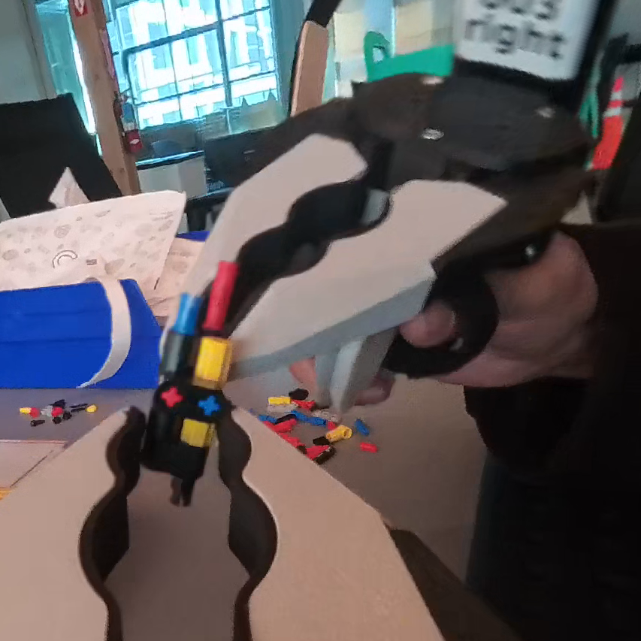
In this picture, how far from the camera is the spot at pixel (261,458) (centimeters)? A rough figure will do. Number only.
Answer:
11
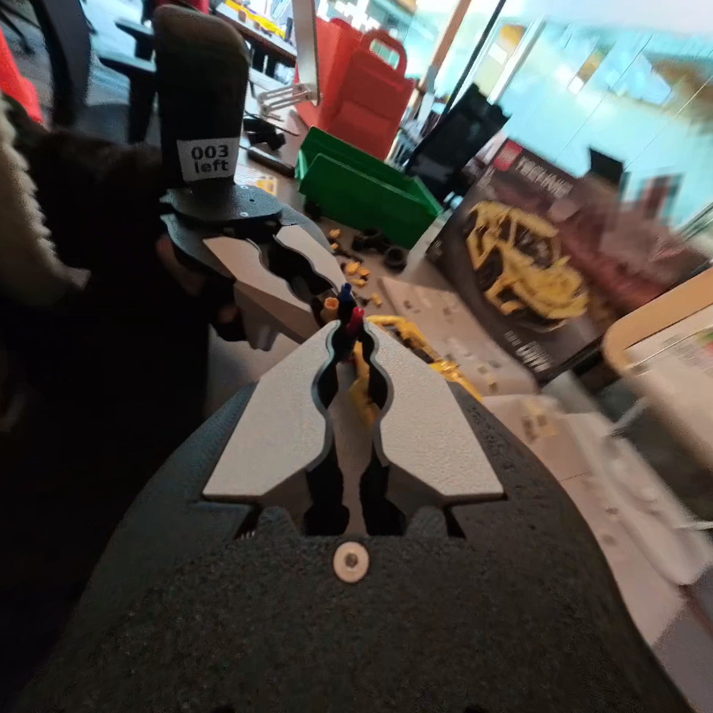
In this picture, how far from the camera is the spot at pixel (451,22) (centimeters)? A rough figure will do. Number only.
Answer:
397
